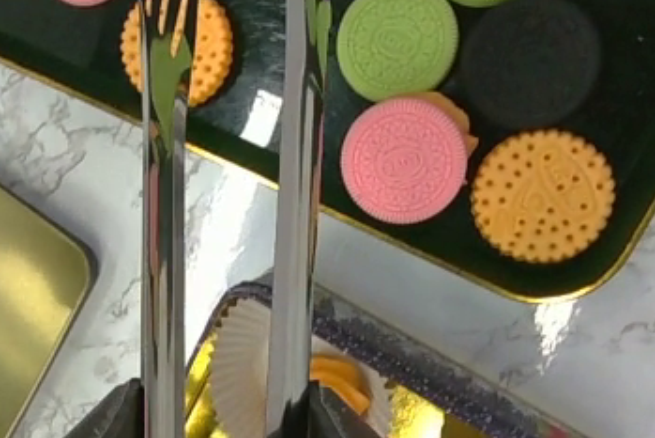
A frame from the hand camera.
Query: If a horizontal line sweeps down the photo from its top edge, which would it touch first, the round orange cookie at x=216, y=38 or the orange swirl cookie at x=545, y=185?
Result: the round orange cookie
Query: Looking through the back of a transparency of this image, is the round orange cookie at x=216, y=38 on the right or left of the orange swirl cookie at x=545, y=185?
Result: right
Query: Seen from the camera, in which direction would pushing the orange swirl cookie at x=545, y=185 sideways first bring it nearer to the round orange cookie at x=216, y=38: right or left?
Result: left
